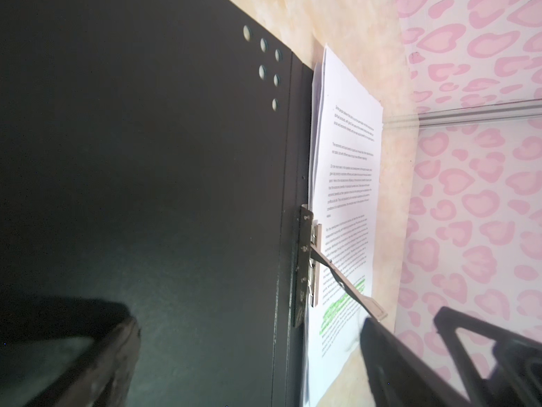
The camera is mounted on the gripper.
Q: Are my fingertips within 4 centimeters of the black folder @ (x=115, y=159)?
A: Nope
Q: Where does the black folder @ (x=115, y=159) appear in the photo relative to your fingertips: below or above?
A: Above
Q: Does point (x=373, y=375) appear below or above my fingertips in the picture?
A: Below
